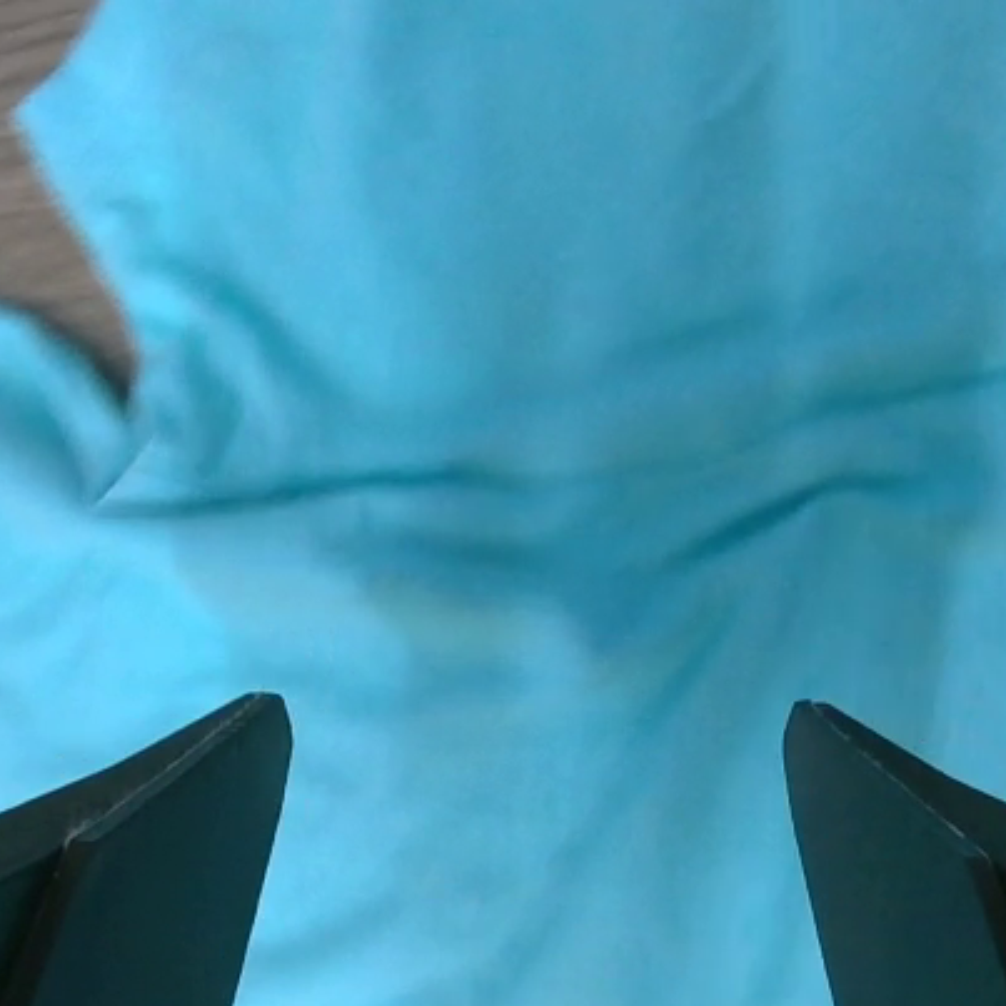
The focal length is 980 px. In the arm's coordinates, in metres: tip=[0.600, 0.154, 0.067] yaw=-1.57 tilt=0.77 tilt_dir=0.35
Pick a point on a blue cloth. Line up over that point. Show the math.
Blue cloth: pixel (640, 375)
Where the gripper would land: (598, 661)
Offset right in the picture ≈ 0.007 m
Offset up in the picture ≈ 0.053 m
Picture right, in the arm's axes = (cos(yaw), sin(yaw)) = (cos(-1.57), sin(-1.57)) = (0.001, -1.000)
Picture up, in the arm's axes = (-sin(yaw), cos(yaw)) = (1.000, 0.001)
Move = offset right * picture right + offset up * picture up = 0.007 * (0.001, -1.000) + 0.053 * (1.000, 0.001) = (0.053, -0.007) m
Target = tip + move = (0.600, 0.154) + (0.053, -0.007) = (0.653, 0.147) m
Distance to move = sqrt(0.053^2 + (-0.007)^2) = 0.053 m
Already lined up (within 0.02 m)? 0.053 >= 0.02, so no
